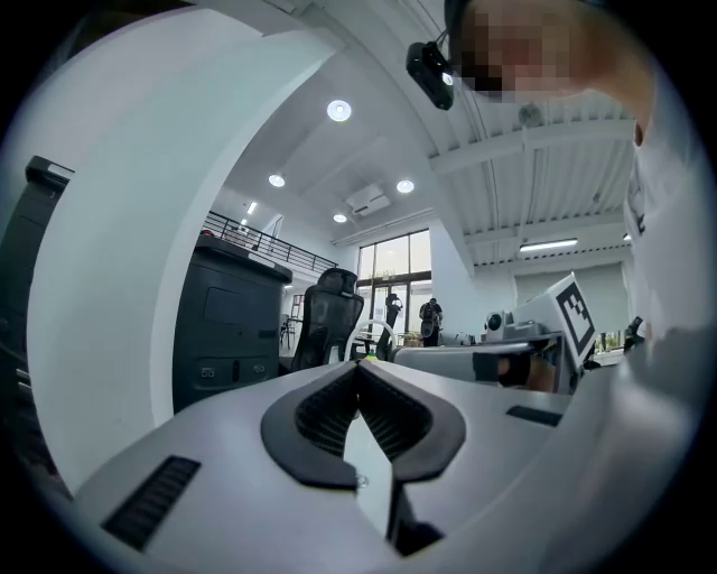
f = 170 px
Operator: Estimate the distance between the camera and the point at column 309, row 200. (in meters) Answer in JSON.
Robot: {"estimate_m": 5.50}
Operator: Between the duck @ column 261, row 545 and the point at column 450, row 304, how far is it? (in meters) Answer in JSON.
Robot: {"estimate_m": null}
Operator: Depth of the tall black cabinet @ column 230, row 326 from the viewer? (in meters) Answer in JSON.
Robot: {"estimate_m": 0.54}
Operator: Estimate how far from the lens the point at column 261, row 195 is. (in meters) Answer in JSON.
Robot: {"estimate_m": 4.97}
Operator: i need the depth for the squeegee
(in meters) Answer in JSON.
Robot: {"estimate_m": null}
